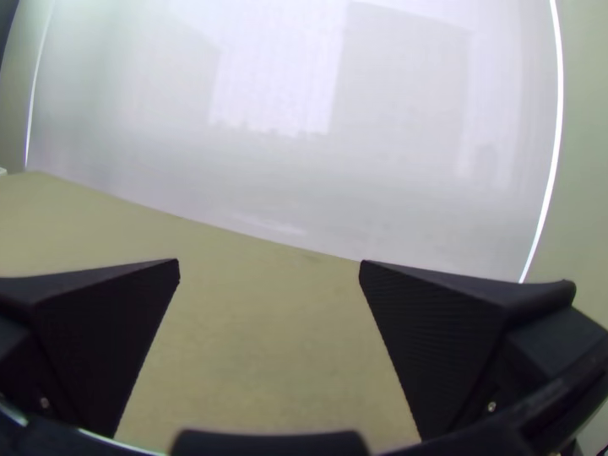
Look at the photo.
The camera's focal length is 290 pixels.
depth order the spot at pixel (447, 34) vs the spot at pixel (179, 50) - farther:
The spot at pixel (179, 50).
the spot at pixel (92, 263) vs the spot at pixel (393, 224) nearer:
The spot at pixel (92, 263).
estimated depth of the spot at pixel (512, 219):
59.8 centimeters.
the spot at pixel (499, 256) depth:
62.4 centimeters.
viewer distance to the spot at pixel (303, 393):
23.5 centimeters.
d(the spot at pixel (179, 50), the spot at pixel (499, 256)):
99.4 centimeters.
